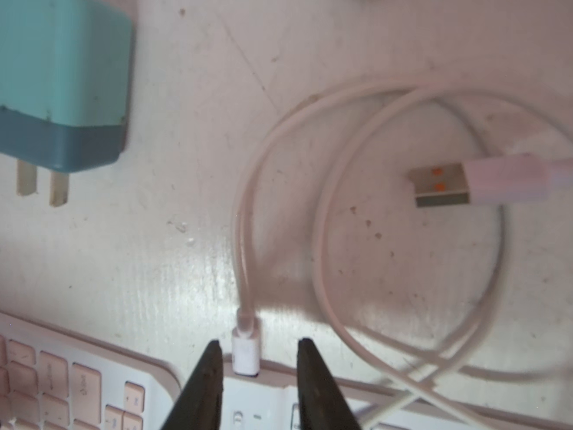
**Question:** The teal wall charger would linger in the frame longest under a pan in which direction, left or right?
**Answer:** Left.

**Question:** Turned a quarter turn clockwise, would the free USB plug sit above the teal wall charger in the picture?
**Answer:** No.

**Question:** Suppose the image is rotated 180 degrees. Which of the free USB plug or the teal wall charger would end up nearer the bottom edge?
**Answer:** The teal wall charger.

